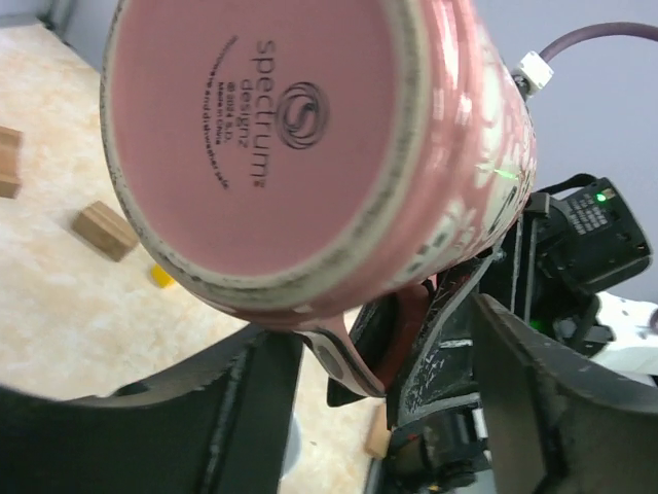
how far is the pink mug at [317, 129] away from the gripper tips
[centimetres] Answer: 8.3 centimetres in a straight line.
